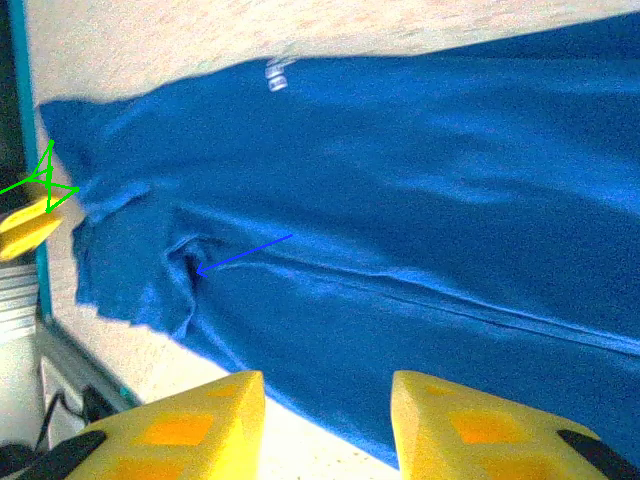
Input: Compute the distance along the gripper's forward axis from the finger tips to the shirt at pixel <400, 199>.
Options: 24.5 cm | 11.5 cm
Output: 11.5 cm
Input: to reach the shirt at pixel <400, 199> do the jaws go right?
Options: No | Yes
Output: Yes
